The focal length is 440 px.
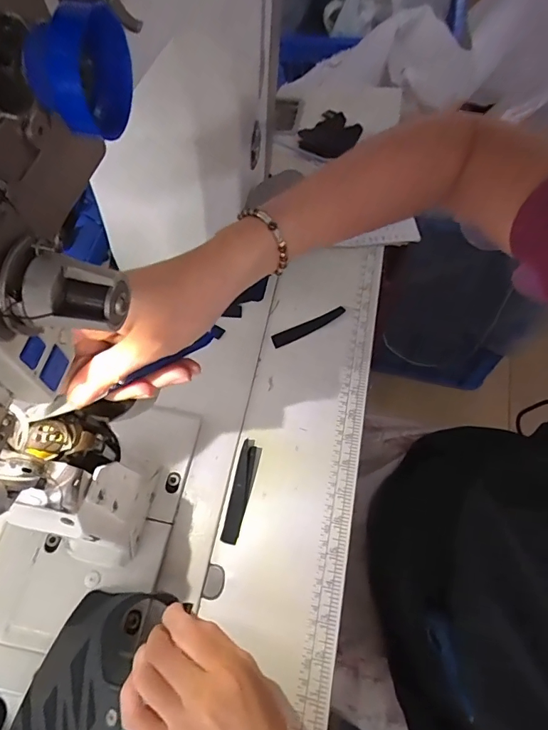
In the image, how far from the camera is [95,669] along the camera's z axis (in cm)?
30.4

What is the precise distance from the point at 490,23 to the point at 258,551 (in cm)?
58.2

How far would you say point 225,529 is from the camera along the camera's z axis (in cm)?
38.9

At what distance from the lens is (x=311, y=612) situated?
35.8cm

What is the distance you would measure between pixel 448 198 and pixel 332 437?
0.746ft

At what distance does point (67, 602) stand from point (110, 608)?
46 millimetres

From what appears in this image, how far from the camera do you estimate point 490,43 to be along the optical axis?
503 mm

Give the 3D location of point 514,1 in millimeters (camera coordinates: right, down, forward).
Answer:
(243, -368, 444)

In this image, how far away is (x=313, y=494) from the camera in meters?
0.398

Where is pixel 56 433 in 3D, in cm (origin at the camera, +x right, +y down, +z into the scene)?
(-12.3, 3.9, 24.8)

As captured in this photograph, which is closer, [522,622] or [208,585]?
[522,622]

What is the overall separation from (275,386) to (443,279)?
0.467 meters

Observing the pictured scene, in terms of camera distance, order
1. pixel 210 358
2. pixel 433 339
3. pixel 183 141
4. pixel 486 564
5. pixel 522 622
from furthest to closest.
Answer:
1. pixel 433 339
2. pixel 210 358
3. pixel 183 141
4. pixel 486 564
5. pixel 522 622

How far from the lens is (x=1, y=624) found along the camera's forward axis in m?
0.350

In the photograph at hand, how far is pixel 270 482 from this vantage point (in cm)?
40.6

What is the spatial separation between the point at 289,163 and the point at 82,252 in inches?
11.73

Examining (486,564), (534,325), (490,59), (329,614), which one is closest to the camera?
(486,564)

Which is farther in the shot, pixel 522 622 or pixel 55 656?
pixel 55 656

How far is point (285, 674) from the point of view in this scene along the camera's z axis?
0.339m

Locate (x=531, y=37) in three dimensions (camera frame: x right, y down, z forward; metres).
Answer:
(0.280, -0.356, 0.477)

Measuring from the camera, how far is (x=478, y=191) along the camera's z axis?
33.5 cm

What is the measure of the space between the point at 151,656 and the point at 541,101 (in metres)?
0.595

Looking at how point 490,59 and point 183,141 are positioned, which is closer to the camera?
point 183,141
